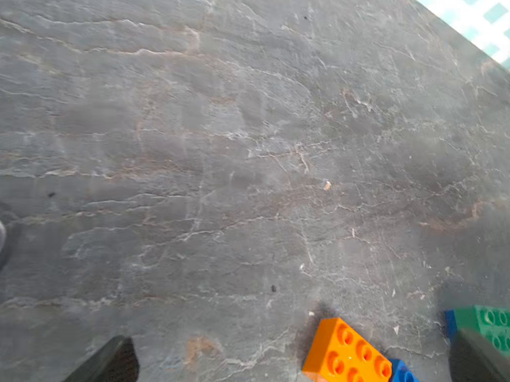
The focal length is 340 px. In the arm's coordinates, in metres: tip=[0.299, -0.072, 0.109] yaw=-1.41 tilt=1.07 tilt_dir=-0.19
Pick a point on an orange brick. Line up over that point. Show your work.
Orange brick: at (345, 366)
Where the gripper would land: (183, 359)
Offset right in the image ≈ 0.086 m
Offset up in the image ≈ -0.004 m
Image right, in the arm's axes = (cos(yaw), sin(yaw)) = (cos(-1.41), sin(-1.41)) = (0.160, -0.987)
Image up, in the arm's axes = (-sin(yaw), cos(yaw)) = (0.987, 0.160)
Move = offset right × image right + offset up × image up = 0.086 × (0.160, -0.987) + (-0.004) × (0.987, 0.160) = (0.010, -0.086) m
Goal = tip + move = (0.299, -0.072) + (0.010, -0.086) = (0.309, -0.158) m
Length of the move = √(0.010² + (-0.086)²) = 0.087 m
Lined up to begin with (within 0.02 m)? 0.087 ≥ 0.02, so no
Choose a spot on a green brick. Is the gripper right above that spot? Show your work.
Green brick: at (509, 335)
Where the gripper would land: (183, 359)
Offset right in the image ≈ 0.230 m
Offset up in the image ≈ 0.014 m
Image right, in the arm's axes = (cos(yaw), sin(yaw)) = (cos(-1.41), sin(-1.41)) = (0.160, -0.987)
Image up, in the arm's axes = (-sin(yaw), cos(yaw)) = (0.987, 0.160)
Move = offset right × image right + offset up × image up = 0.230 × (0.160, -0.987) + 0.014 × (0.987, 0.160) = (0.051, -0.225) m
Goal = tip + move = (0.299, -0.072) + (0.051, -0.225) = (0.350, -0.297) m
Length of the move = √(0.051² + (-0.225)²) = 0.231 m
Lined up (within 0.02 m)? 0.231 ≥ 0.02, so no
